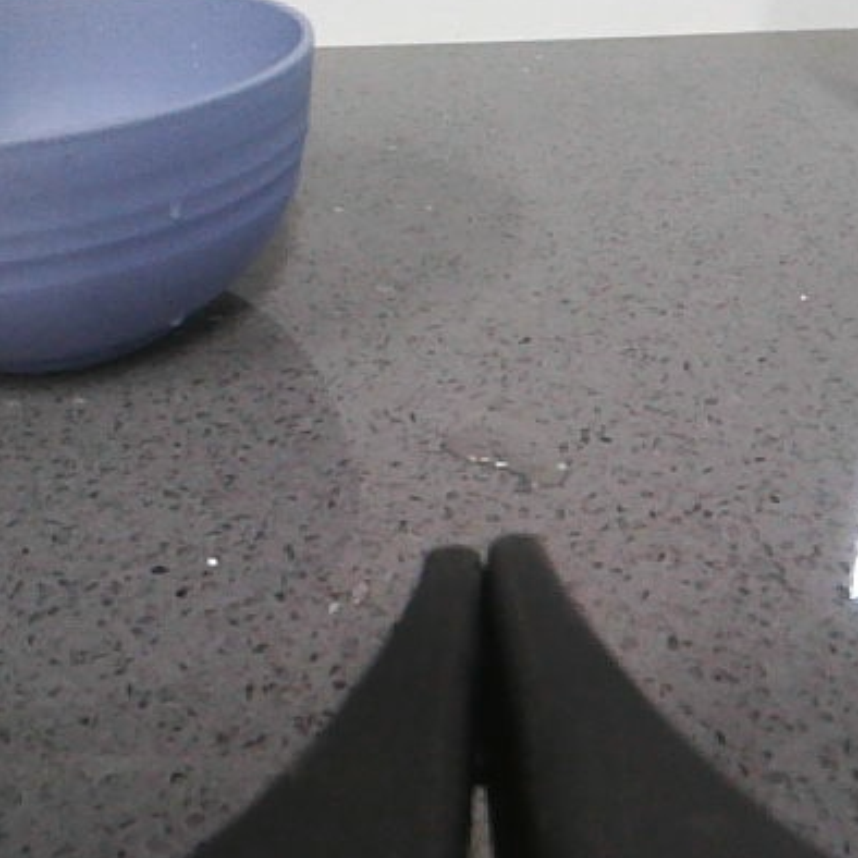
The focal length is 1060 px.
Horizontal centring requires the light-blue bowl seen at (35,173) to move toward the right.
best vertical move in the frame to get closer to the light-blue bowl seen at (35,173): up
